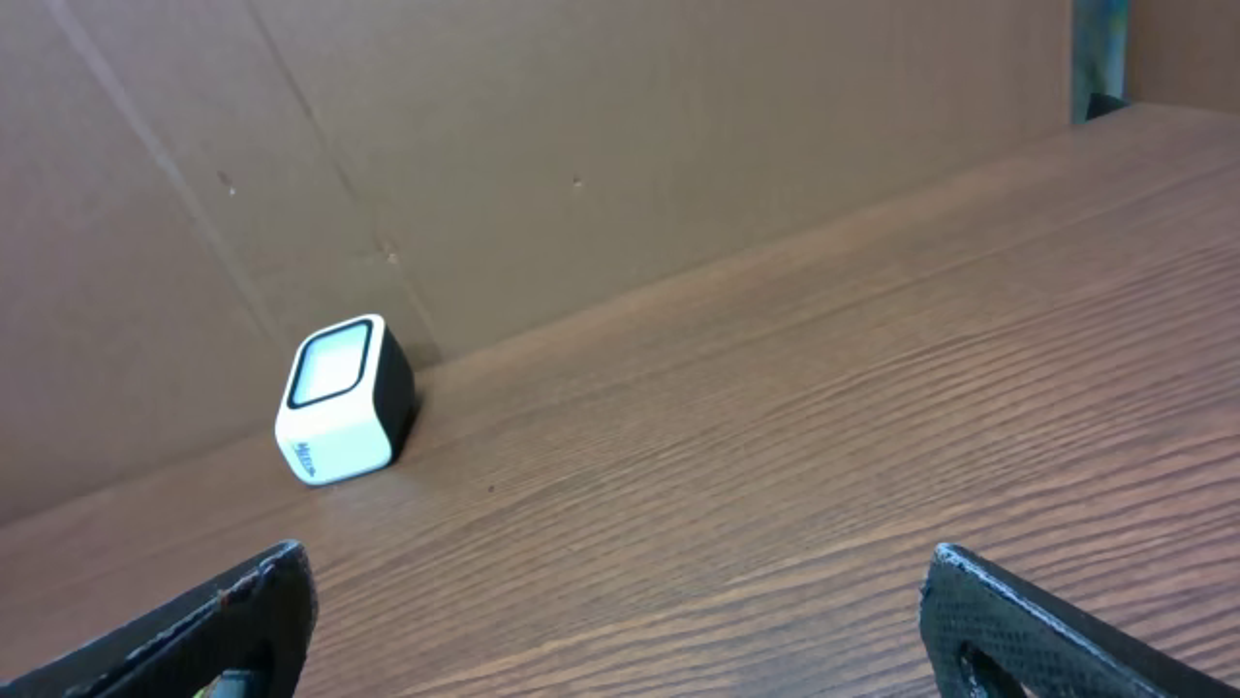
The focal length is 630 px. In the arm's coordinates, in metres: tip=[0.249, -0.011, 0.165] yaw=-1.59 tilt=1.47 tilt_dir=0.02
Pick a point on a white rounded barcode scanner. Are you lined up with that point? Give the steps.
White rounded barcode scanner: pixel (345, 408)
Going straight down, the gripper lands: below the image
Gap right in the image ≈ -0.272 m
Gap up in the image ≈ 0.333 m
Image right, in the arm's axes = (cos(yaw), sin(yaw)) = (cos(-1.59), sin(-1.59)) = (-0.019, -1.000)
Image up, in the arm's axes = (-sin(yaw), cos(yaw)) = (1.000, -0.019)
Move = gap right × image right + gap up × image up = -0.272 × (-0.019, -1.000) + 0.333 × (1.000, -0.019) = (0.338, 0.266) m
Target = tip + move = (0.249, -0.011) + (0.338, 0.266) = (0.587, 0.255) m
Length of the move = √(0.338² + 0.266²) = 0.430 m
Lined up (within 0.02 m)? 0.430 ≥ 0.02, so no
